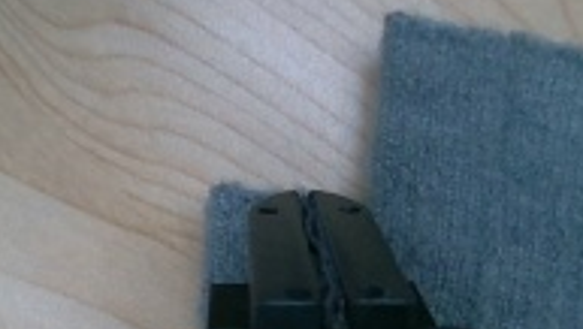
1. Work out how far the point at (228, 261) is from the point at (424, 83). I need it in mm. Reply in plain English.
It's about 47 mm.
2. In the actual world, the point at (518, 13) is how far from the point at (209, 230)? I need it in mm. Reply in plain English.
I get 79 mm.
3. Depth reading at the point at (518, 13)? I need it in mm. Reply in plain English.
The depth is 143 mm.
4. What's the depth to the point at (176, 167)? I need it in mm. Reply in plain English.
It's 128 mm away.
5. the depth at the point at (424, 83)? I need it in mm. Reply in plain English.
117 mm, roughly.
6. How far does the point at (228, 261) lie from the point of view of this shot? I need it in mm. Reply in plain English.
Roughly 118 mm.
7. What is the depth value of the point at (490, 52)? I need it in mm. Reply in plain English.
Depth: 122 mm.
